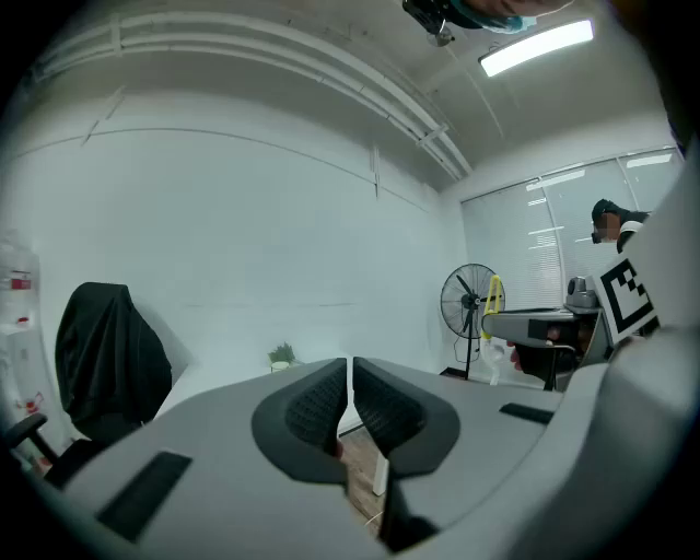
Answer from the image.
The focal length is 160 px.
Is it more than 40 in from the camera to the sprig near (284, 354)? Nope.
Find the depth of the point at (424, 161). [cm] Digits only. 215
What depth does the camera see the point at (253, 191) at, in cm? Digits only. 85
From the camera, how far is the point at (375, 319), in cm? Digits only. 133
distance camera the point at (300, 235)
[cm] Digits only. 102
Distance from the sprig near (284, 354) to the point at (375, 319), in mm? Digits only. 765
